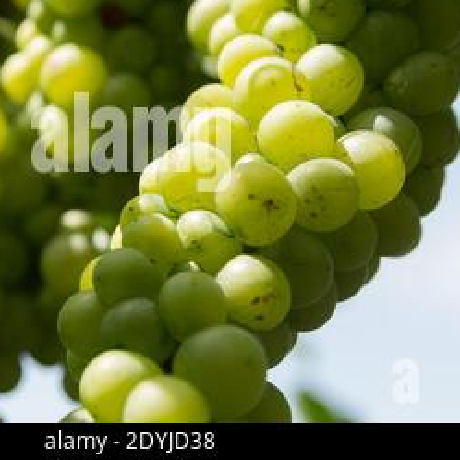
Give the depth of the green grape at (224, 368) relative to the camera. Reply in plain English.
Estimated at 35.8cm.

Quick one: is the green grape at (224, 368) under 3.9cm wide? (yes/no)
Yes

